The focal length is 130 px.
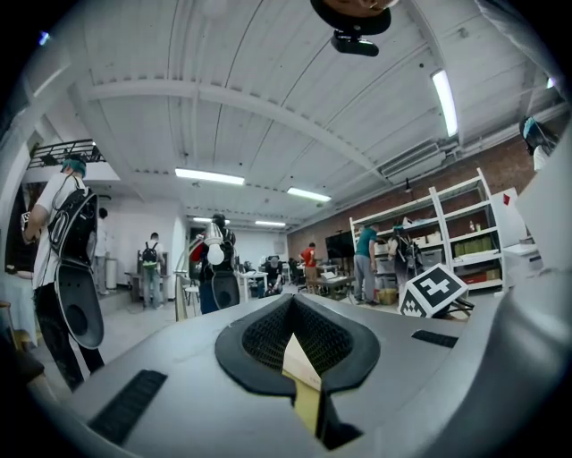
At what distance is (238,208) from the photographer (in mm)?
4419

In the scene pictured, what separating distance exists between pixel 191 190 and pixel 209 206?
3.507 ft

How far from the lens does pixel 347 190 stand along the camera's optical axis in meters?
3.630

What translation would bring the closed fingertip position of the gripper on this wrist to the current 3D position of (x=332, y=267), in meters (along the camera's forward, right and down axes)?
(4.002, 1.378, 1.202)

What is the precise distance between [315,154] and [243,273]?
3.091 meters

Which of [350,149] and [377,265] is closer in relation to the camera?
[350,149]

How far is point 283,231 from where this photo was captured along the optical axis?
5437 mm

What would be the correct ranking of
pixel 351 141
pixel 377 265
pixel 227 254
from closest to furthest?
1. pixel 227 254
2. pixel 351 141
3. pixel 377 265

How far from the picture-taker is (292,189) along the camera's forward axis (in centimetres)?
280.6

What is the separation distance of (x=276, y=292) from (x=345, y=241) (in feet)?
7.719

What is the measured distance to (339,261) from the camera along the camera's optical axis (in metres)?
4.090

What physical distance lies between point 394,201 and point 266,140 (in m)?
3.252

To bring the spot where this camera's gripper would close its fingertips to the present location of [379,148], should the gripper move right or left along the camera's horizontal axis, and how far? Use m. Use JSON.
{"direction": "right", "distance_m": 1.697}

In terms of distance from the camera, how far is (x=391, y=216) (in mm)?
2756

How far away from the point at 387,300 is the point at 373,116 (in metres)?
3.116

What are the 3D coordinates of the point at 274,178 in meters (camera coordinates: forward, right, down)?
(2.952, -0.332, -1.141)

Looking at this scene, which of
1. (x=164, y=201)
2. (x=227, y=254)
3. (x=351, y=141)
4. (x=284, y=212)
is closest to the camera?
(x=227, y=254)

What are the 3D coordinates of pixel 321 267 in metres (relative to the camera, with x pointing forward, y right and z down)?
(4.069, 0.994, 1.229)

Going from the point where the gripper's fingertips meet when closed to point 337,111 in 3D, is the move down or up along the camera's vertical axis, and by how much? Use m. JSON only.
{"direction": "up", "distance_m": 1.651}

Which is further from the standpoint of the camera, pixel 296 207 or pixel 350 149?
pixel 296 207

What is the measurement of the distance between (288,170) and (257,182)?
807mm

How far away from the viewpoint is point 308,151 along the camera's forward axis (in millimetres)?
2219

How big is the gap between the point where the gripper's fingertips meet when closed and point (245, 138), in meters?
2.363

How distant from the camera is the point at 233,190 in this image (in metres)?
3.290

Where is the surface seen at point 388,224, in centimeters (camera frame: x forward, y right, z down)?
(297.2, 249.4, -11.5)

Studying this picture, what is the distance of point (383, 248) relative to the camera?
2.501 meters
